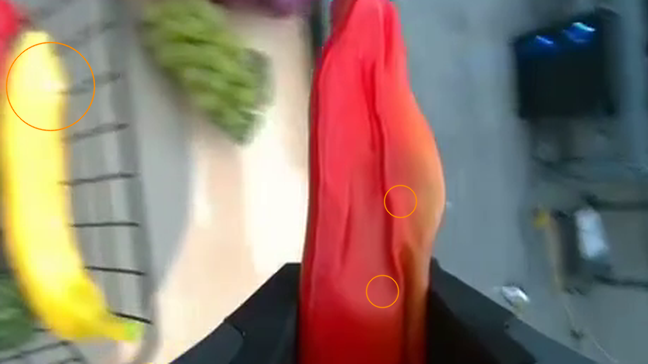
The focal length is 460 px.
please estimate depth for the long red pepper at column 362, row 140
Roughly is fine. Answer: ~0.1 m.
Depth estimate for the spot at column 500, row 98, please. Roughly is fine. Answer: ~2.8 m.
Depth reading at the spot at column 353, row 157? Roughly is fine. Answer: ~0.1 m.
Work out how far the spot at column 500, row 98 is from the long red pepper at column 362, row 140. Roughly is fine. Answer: ~3.0 m.
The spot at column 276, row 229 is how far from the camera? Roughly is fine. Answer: ~0.5 m.
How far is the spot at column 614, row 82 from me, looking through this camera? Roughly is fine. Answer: ~2.7 m.
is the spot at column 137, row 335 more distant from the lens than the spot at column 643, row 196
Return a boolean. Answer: False
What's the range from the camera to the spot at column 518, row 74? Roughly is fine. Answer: ~3.0 m.
